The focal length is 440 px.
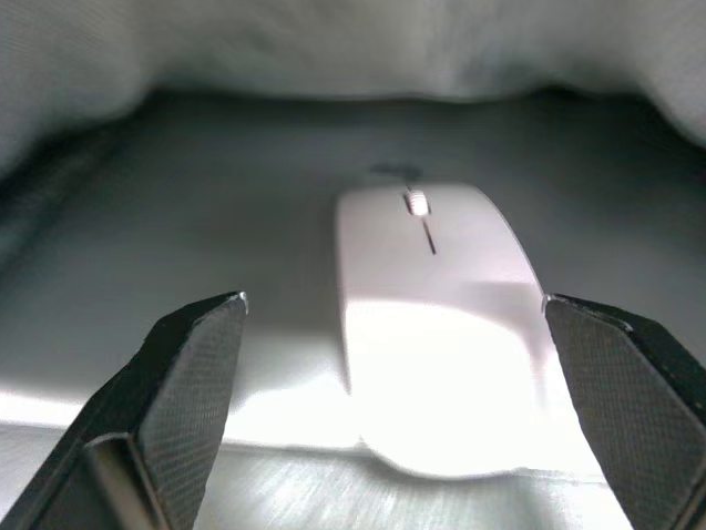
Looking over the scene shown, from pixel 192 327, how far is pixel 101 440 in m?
0.02

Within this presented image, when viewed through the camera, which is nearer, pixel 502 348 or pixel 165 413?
pixel 165 413

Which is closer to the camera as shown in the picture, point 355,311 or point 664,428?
point 664,428

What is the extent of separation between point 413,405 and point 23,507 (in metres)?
0.08

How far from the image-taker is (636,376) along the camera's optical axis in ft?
0.23

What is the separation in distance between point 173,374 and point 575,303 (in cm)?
7.6

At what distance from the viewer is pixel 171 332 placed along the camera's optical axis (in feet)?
0.23

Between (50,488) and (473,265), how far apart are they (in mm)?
108

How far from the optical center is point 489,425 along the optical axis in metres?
0.10

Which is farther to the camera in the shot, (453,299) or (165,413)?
(453,299)

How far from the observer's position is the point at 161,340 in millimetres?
67

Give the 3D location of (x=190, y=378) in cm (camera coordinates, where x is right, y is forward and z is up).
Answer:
(-2.5, 6.6, -1.7)

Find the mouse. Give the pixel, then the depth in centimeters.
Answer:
[435,320], 11.1 centimeters

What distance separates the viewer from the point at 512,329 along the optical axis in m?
0.11

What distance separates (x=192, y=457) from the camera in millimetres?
67

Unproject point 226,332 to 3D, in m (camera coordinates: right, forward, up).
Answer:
(-0.024, 0.084, -0.013)

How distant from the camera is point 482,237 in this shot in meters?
0.14

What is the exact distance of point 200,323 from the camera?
2.86 inches
